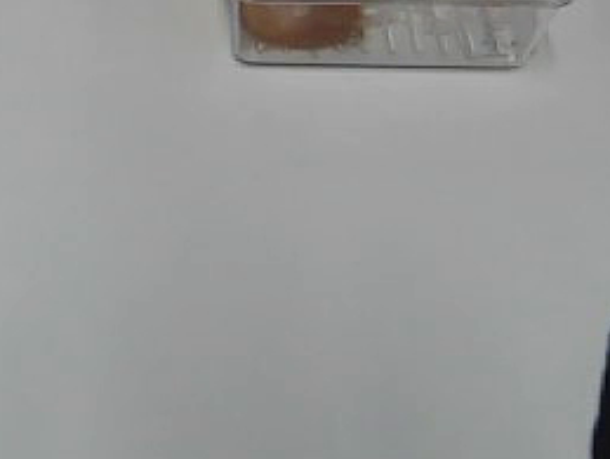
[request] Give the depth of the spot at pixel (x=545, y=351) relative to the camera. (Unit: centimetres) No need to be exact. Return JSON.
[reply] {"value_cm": 42}
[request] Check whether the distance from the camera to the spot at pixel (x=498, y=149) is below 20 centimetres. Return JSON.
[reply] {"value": false}
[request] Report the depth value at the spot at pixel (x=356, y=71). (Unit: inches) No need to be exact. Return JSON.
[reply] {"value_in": 19}
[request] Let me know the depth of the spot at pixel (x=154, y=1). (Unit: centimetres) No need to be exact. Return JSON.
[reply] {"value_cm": 49}
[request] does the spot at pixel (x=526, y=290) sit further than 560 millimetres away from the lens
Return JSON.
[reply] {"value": false}
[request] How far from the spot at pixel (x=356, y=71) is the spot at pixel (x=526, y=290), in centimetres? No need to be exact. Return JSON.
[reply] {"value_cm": 11}
